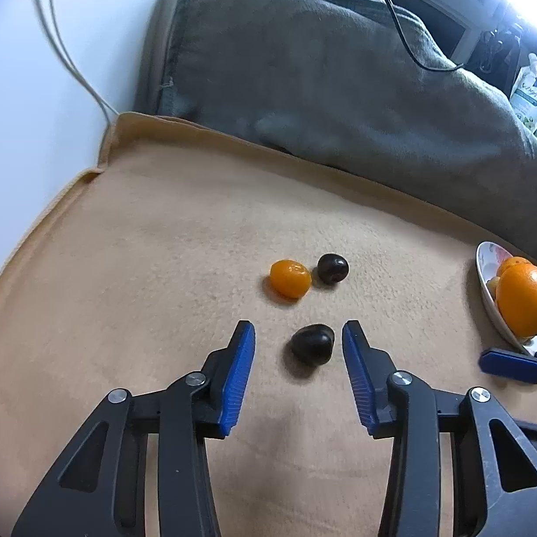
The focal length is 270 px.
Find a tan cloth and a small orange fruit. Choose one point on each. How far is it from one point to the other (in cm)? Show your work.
Tan cloth: at (151, 251), depth ≈ 16.3 cm
Small orange fruit: at (290, 278), depth ≈ 17.2 cm
Gap across the image ≈ 9.6 cm
Depth gap = 17.2 - 16.3 = 0.9 cm
Straight-line distance = sqrt(gap across the image^2 + depth gap^2) = sqrt(9.6^2 + 0.9^2) = 9.6 cm
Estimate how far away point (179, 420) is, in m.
0.058
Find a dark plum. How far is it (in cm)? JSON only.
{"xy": [312, 343], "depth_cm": 14.3}
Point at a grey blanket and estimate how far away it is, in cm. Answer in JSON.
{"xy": [348, 89], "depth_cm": 22.0}
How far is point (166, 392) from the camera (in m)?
0.069
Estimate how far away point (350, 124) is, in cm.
24.1
